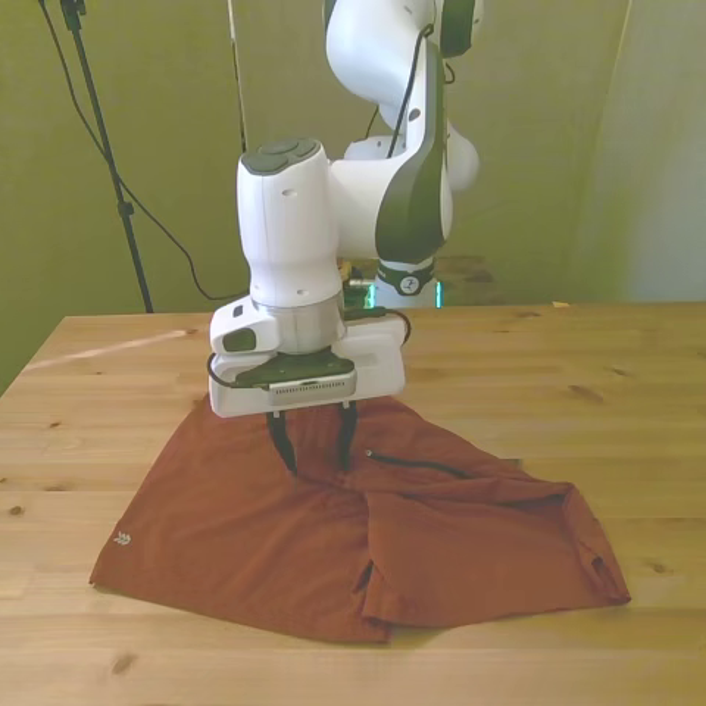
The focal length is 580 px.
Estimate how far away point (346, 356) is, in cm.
57.5
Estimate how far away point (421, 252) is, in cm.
54.0
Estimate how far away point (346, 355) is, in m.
0.574
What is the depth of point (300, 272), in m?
0.500
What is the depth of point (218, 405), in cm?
58.3
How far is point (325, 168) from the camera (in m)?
0.488
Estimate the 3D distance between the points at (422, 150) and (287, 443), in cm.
32.8
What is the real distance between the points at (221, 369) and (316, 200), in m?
0.189
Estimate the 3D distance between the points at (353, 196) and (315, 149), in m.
0.068
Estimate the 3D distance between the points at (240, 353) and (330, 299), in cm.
10.2
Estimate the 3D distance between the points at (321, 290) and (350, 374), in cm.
10.7
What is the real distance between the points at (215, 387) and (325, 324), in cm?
13.0
